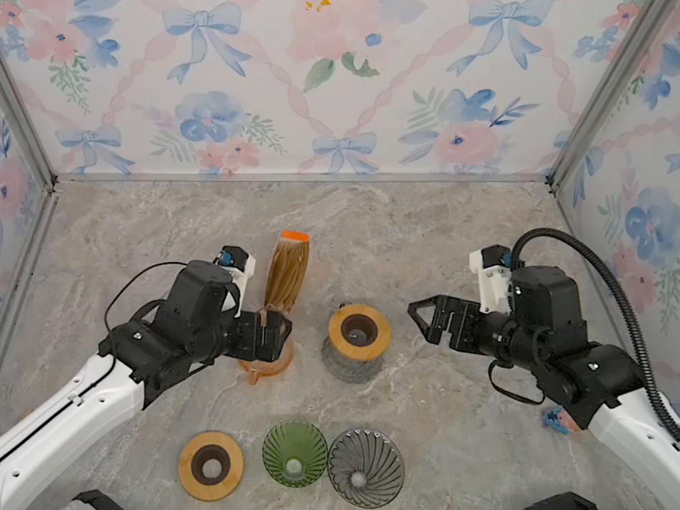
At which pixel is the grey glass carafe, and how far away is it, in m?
(360, 330), 0.896 m
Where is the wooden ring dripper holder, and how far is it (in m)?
(372, 350), 0.847 m
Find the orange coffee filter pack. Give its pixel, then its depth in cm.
(286, 283), 98.2 cm
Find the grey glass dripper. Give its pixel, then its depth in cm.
(366, 468), 81.6 cm
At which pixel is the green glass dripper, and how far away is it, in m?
(294, 453), 0.833 m
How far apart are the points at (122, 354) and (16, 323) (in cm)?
57.3
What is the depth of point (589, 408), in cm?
53.5
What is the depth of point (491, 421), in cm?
88.8
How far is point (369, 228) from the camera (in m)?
1.158
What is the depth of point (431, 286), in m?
1.064
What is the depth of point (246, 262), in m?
0.739
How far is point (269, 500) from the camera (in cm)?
80.8
